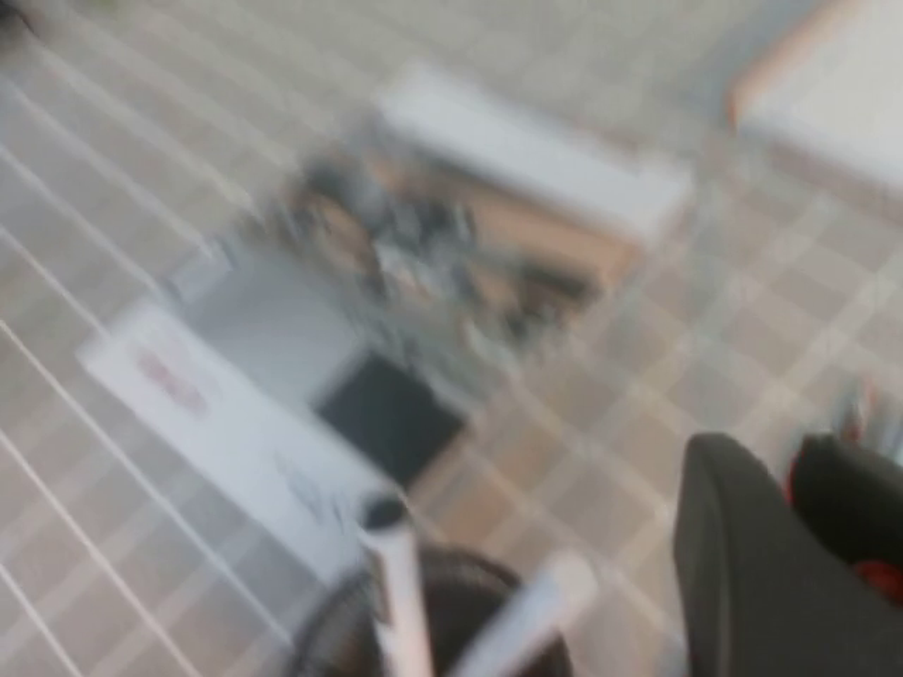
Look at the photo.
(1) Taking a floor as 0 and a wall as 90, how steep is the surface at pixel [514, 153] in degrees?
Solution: 1
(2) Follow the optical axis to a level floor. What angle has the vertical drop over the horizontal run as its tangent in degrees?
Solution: 55
